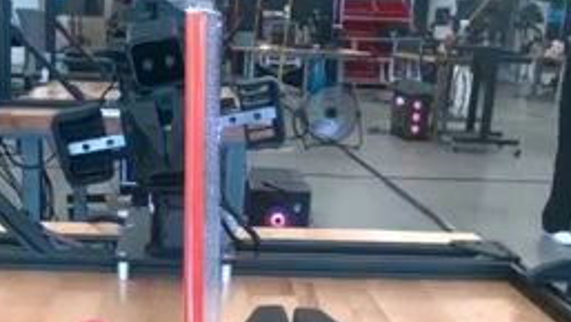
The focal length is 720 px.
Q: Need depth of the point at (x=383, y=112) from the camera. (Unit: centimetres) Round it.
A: Around 475 cm
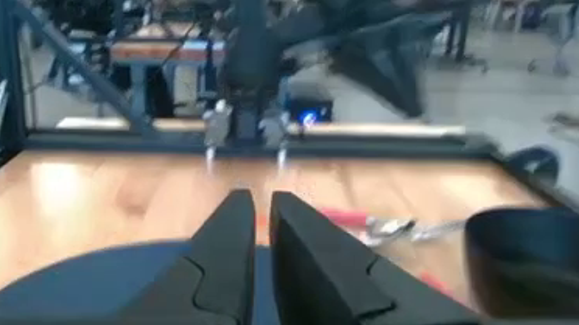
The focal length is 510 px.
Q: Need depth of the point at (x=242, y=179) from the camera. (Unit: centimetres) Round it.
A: Around 68 cm
